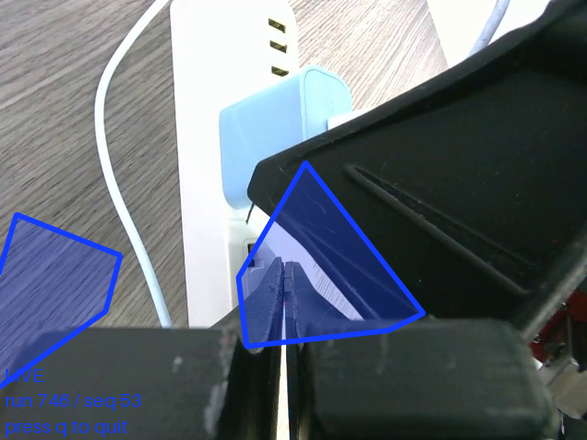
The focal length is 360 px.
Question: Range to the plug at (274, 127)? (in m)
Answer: 0.121 m.

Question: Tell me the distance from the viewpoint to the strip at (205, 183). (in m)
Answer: Depth: 0.145 m.

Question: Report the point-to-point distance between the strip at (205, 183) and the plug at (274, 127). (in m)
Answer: Straight line: 0.041 m.

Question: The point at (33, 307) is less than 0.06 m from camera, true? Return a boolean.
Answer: false

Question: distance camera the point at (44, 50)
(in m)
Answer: Looks like 0.122 m.

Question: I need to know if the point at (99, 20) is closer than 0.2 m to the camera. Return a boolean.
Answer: true

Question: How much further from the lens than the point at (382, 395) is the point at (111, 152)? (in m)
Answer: Looks like 0.105 m.

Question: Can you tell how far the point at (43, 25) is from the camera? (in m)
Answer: Maybe 0.122 m.

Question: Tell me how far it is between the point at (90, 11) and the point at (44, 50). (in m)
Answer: They're about 0.025 m apart.

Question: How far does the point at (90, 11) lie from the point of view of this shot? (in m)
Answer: 0.134 m from the camera.

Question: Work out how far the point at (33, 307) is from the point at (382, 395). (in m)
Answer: Close to 0.125 m.

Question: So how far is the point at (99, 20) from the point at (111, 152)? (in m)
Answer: It comes to 0.050 m.

